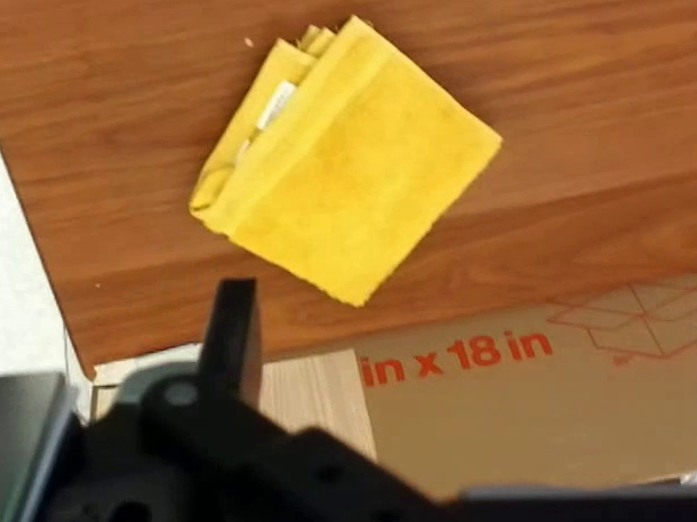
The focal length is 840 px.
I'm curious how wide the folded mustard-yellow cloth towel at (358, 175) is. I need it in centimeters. About 18.0 centimeters, judging by the image.
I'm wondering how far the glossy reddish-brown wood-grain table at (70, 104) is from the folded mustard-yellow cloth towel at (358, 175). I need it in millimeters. About 213 millimeters apart.
